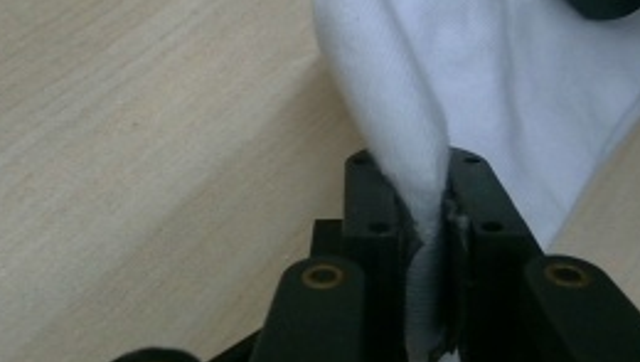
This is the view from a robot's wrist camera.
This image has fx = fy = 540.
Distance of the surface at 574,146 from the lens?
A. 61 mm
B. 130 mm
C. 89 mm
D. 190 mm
B
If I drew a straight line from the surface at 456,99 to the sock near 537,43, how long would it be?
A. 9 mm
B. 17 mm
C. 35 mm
C
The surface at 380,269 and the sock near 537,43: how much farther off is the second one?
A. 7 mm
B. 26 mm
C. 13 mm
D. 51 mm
D
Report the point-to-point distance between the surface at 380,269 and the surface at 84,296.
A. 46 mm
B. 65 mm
B
